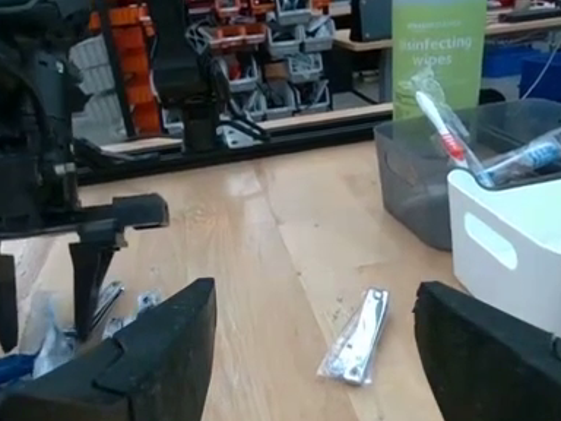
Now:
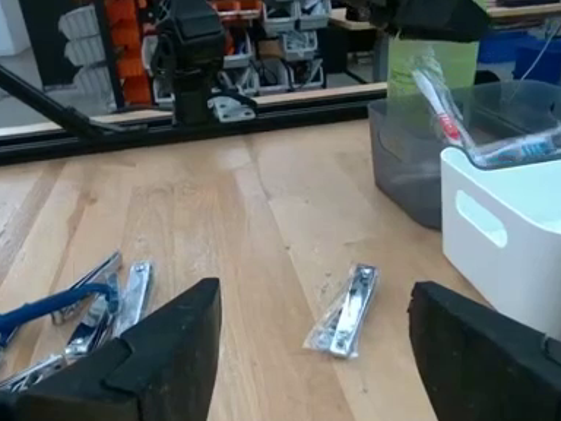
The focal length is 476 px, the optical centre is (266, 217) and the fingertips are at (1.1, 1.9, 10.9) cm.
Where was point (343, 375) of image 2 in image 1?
[358, 402]
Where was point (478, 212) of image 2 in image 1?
[487, 234]
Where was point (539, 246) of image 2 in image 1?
[550, 268]
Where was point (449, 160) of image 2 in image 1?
[455, 182]
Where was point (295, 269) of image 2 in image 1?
[307, 295]
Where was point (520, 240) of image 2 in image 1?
[530, 262]
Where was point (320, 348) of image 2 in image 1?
[334, 375]
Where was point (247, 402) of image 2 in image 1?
out of view
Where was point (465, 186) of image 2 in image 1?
[473, 208]
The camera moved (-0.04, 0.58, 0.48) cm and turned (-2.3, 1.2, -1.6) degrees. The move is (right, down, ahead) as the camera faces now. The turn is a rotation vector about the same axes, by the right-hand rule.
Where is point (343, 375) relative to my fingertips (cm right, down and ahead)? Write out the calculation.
Match in image 1: (358, 402)
Lens distortion: small
Corrected for the turn = (358, 402) rotated by (2.3, -1.2, 1.6) degrees = (342, 382)
Shift in y = 382 - 375 = 7 px, too small to triangulate
Depth by eye ≈ 27.7 cm
Right of the camera = (x - centre x) × depth / focal length = (343 - 266) × 27.7 / 476 = 4.5 cm
Down from the camera = (y - centre y) × depth / focal length = (375 - 217) × 27.7 / 476 = 9.2 cm
Offset = (right, down, depth) - fingertips = (4.5, 9.2, 27.7) - (1.1, 1.9, 10.9) = (3.4, 7.3, 16.8) cm
If I closed now, would that point be between the fingertips? no
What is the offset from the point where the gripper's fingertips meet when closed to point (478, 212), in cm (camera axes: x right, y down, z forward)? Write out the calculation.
Match in image 1: (487, 234)
Lens distortion: small
Corrected for the turn = (487, 234) rotated by (2.3, -1.2, 1.6) degrees = (475, 221)
Shift in y = 221 - 212 = 9 px, too small to triangulate
Depth by eye ≈ 32.8 cm
Right of the camera = (x - centre x) × depth / focal length = (478 - 266) × 32.8 / 476 = 14.6 cm
Down from the camera = (y - centre y) × depth / focal length = (212 - 217) × 32.8 / 476 = -0.3 cm
Offset = (right, down, depth) - fingertips = (14.6, -0.3, 32.8) - (1.1, 1.9, 10.9) = (13.5, -2.2, 21.9) cm
If I closed now, would that point be between the fingertips? no
